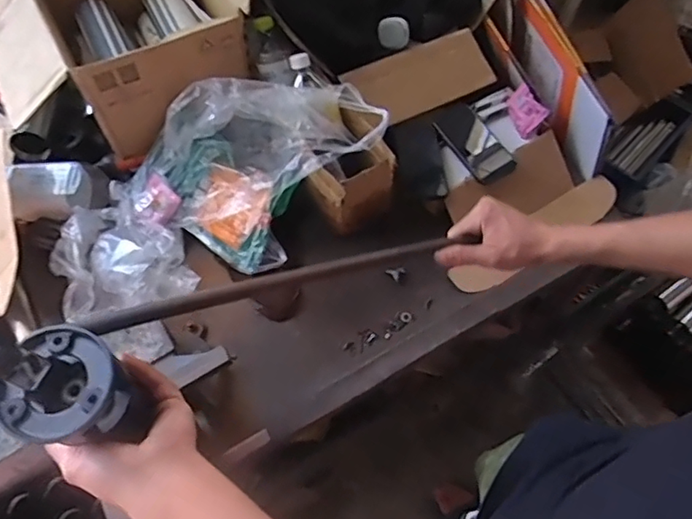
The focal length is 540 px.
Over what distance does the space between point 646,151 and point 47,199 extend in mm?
1968

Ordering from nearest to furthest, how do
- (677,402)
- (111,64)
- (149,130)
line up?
(111,64)
(149,130)
(677,402)

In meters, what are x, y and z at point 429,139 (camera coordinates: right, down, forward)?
(0.151, -0.216, 0.976)

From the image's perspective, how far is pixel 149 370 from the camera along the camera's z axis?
1.443 ft

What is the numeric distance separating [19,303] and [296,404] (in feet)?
1.692

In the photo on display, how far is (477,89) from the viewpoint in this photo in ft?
3.335

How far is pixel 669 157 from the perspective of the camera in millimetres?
2028

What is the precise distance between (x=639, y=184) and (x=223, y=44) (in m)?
1.606

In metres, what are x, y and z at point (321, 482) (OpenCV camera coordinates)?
(-0.063, 0.585, 1.431)

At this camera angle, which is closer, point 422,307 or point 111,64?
point 111,64

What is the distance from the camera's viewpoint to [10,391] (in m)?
0.361

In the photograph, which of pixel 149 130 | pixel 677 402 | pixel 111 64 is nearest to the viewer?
pixel 111 64

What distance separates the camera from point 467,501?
144.2cm

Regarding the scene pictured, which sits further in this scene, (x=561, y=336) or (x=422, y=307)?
(x=561, y=336)

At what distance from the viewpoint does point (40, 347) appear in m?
0.372

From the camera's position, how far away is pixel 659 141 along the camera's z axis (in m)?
2.061

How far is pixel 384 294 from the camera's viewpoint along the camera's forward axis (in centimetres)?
93.0

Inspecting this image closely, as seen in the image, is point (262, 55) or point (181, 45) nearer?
point (181, 45)

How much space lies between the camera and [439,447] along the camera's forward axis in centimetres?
146.2

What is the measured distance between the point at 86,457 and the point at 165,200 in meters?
0.588

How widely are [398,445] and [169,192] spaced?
928mm

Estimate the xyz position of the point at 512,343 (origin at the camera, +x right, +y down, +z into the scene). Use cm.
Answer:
(48.3, 24.3, 156.3)

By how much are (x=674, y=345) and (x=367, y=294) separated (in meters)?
0.910
